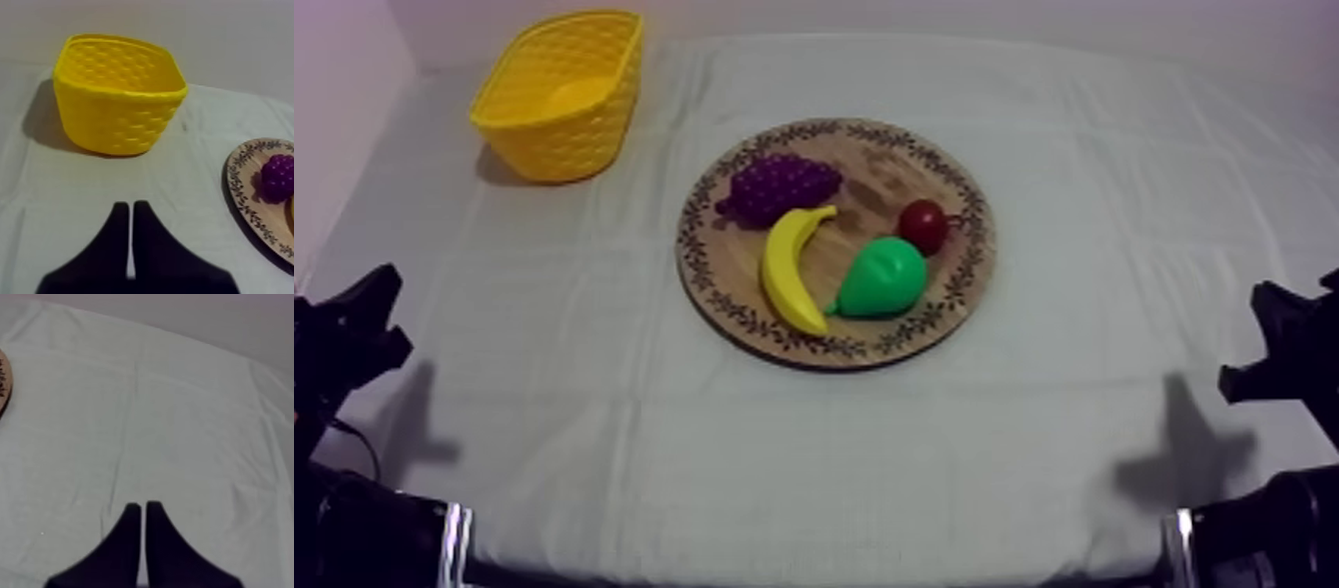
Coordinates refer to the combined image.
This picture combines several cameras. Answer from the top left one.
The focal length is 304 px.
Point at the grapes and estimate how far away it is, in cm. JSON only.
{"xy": [283, 176], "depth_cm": 40.4}
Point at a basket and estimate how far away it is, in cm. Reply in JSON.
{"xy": [119, 94], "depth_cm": 37.5}
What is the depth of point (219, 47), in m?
0.665
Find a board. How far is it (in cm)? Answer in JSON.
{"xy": [247, 212], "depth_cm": 38.7}
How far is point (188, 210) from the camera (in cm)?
39.1
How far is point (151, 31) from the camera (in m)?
0.639
